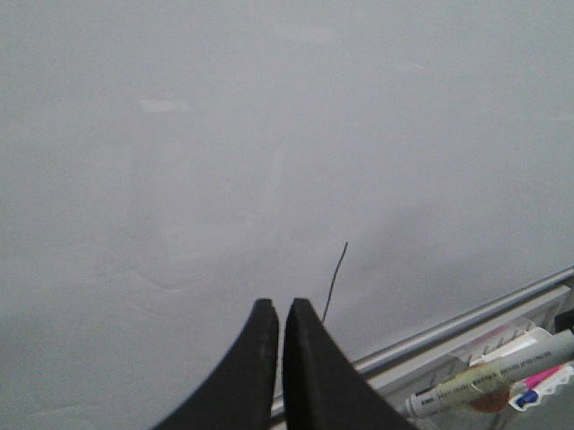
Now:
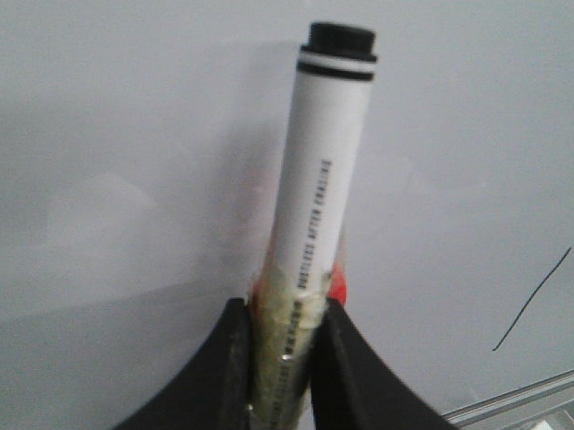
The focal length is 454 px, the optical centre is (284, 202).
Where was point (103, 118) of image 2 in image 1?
[77, 161]
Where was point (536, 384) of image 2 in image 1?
[369, 354]
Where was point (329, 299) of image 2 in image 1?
on the gripper
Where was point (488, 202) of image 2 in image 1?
[287, 206]
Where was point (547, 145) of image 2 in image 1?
[311, 173]
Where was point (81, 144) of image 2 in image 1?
[66, 173]
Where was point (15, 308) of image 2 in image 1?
[18, 271]
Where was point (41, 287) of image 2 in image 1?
[34, 257]
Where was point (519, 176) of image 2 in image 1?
[301, 191]
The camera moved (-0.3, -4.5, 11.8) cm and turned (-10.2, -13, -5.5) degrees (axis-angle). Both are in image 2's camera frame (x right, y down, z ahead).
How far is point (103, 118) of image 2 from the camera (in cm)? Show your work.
Match in image 1: (77, 161)
Lens distortion: small
With the camera's turn undone = (77, 161) rotated by (10.2, 13, 5.5) degrees = (195, 69)
Shift in x = 195 − 103 = 92 px
Pixels from centre = 195 − 284 = -89 px
Depth = (focal length × move right − pixels from centre × move ahead) / shift = (454 × (-0.3) − (-89) × 11.8) / 92 = (-136.2 − (-1050.2)) / 92 = 914 / 92 = 9.9 cm
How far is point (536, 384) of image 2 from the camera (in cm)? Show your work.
Match in image 1: (369, 354)
Lens distortion: small
With the camera's turn undone = (369, 354) rotated by (10.2, 13, 5.5) degrees = (464, 288)
Shift in y = 288 − 384 = -96 px
Pixels from centre = 288 − 202 = 86 px
Depth = (focal length × move down − pixels from centre × move ahead) / shift = (454 × (-4.5) − 86 × 11.8) / (-96) = (-2043 − 1014.8) / (-96) = -3057.8 / (-96) = 31.9 cm
